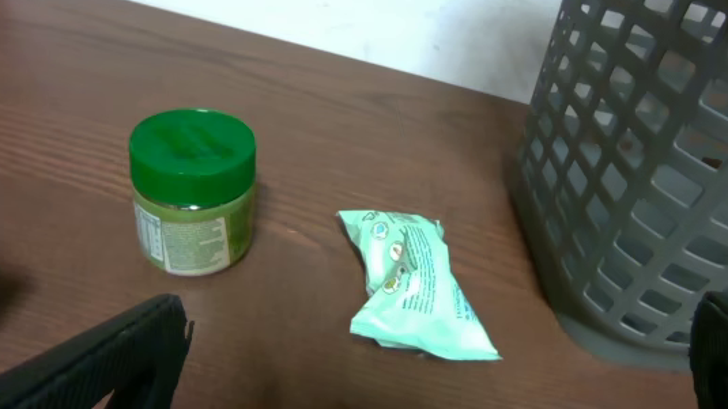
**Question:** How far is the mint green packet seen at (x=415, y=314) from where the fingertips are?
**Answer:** approx. 0.153 metres

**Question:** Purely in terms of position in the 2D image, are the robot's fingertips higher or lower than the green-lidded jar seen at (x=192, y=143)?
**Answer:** lower

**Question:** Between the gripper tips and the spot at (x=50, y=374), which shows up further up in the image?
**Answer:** the gripper tips

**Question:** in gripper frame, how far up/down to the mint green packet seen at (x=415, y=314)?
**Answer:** 0.107 metres down

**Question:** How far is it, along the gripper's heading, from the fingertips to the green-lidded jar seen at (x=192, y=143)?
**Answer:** approx. 0.153 metres

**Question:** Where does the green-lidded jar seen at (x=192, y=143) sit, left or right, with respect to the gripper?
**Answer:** left

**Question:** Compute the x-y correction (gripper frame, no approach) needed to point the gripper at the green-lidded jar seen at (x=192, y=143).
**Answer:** 0.114 metres left; 0.024 metres down

